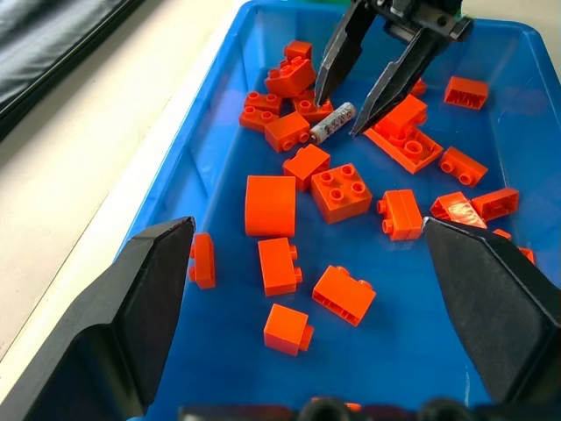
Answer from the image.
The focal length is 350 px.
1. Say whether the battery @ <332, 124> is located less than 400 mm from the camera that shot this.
Yes.
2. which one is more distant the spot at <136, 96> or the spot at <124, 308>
The spot at <136, 96>.
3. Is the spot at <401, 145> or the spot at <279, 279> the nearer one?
The spot at <279, 279>.
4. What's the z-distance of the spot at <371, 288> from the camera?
181 mm.
